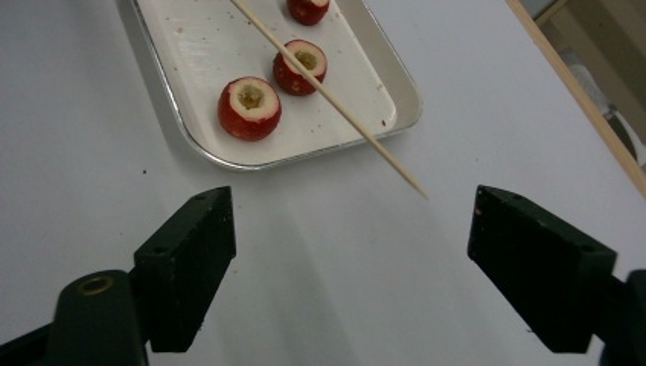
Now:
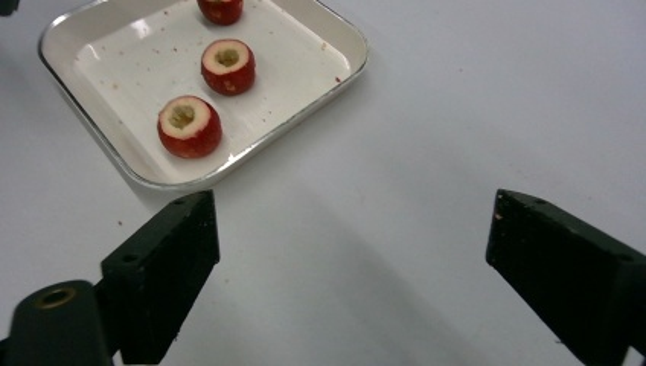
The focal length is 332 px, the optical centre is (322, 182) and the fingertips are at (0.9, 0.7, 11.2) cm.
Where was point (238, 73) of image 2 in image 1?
[310, 80]
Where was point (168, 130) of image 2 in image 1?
[234, 104]
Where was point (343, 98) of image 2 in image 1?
[382, 142]
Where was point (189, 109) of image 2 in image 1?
[256, 92]
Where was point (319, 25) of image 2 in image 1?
[383, 67]
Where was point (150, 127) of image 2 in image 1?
[204, 88]
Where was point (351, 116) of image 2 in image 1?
[384, 161]
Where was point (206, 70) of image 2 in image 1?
[282, 62]
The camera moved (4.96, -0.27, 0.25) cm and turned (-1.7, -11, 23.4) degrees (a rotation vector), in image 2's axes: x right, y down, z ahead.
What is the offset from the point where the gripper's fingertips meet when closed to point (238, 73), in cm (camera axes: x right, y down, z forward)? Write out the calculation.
In image 1: (310, 80)
Lens distortion: small
Corrected for the turn = (310, 80) rotated by (1.7, 11, -23.4) degrees = (330, 70)
Disparity in x = 330 - 238 = 92 px
Pixels from centre = 330 - 322 = 8 px
Depth = (focal length * move right - pixels from centre * move ahead) / disparity = (332 * 4.96 - 8 * 0.25) / 92 = (1646.72 - 2) / 92 = 1644.72 / 92 = 17.9 cm
Right of the camera = (x - centre x) * depth / focal length = (238 - 322) * 17.9 / 332 = -4.5 cm
Down from the camera = (y - centre y) * depth / focal length = (73 - 182) * 17.9 / 332 = -5.9 cm
Offset = (right, down, depth) - fingertips = (-4.5, -5.9, 17.9) - (0.9, 0.7, 11.2) = (-5.4, -6.6, 6.7) cm
Between the fingers? no
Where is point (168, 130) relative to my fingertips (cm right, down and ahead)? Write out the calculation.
In image 1: (234, 104)
Lens distortion: small
Corrected for the turn = (234, 104) rotated by (1.7, 11, -23.4) degrees = (273, 125)
Disparity in x = 273 - 168 = 105 px
Pixels from centre = 273 - 322 = -49 px
Depth = (focal length * move right - pixels from centre * move ahead) / disparity = (332 * 4.96 - (-49) * 0.25) / 105 = (1646.72 - (-12.25)) / 105 = 1658.97 / 105 = 15.8 cm
Right of the camera = (x - centre x) * depth / focal length = (168 - 322) * 15.8 / 332 = -7.3 cm
Down from the camera = (y - centre y) * depth / focal length = (130 - 182) * 15.8 / 332 = -2.5 cm
Offset = (right, down, depth) - fingertips = (-7.3, -2.5, 15.8) - (0.9, 0.7, 11.2) = (-8.2, -3.2, 4.6) cm
Between the fingers? no
